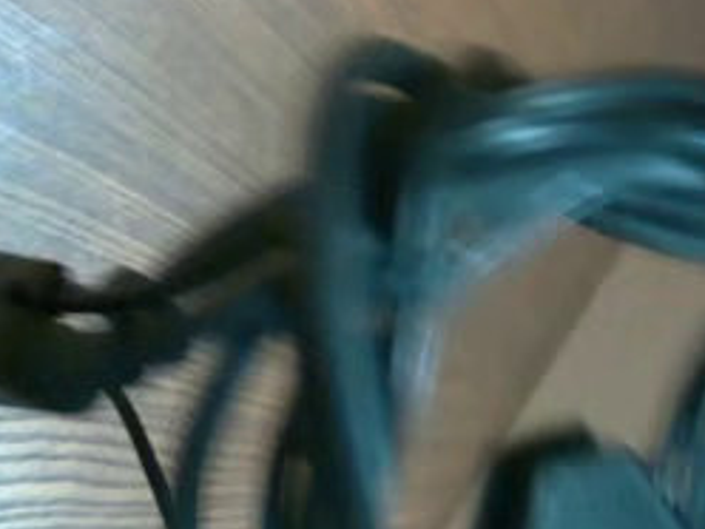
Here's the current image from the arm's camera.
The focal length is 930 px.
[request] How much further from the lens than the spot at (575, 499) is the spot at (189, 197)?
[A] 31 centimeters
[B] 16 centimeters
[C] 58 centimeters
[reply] B
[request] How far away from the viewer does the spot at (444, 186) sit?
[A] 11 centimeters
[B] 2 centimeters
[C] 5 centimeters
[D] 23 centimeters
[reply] A
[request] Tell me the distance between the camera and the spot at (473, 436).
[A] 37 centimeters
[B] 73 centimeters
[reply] B
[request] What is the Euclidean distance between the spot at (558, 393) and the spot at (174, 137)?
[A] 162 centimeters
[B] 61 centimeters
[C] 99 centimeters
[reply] B
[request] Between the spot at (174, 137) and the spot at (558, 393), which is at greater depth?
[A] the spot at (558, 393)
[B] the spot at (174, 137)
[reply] A
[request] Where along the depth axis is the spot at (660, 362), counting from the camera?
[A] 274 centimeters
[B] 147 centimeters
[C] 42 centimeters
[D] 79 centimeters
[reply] D
